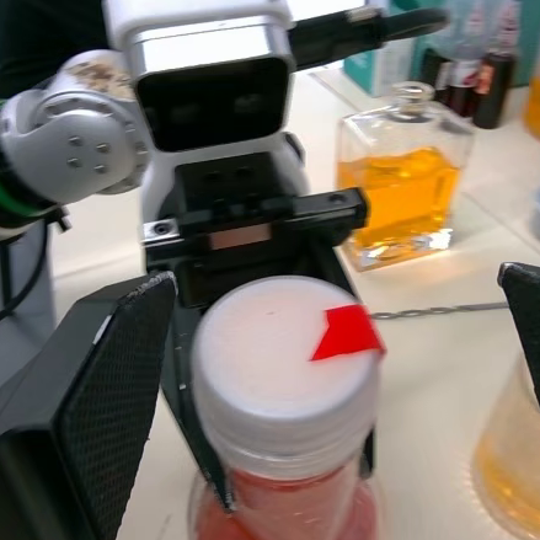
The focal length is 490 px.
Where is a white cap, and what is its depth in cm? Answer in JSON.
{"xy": [285, 416], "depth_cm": 7.9}
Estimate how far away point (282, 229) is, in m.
0.148
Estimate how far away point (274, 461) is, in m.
0.084
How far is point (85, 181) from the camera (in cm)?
22.6
